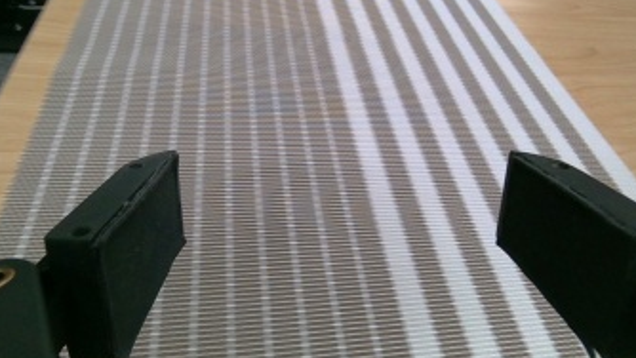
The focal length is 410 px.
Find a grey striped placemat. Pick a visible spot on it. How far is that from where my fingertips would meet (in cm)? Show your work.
Where the fingertips would meet: pixel (342, 174), depth ≈ 11.2 cm
Grey striped placemat: pixel (303, 50), depth ≈ 25.2 cm
Forward = object depth − fingertip depth = 25.2 − 11.2 = 14.0 cm
Right of the fingertips ≈ -1.0 cm
Down from the fingertips ≈ -6.7 cm
Total distance = √(forward² + right² + down²) = √(14.0² + (-1.0)² + (-6.7)²) = 15.6 cm
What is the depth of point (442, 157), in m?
0.21
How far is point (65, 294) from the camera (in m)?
0.07
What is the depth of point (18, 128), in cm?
18.6
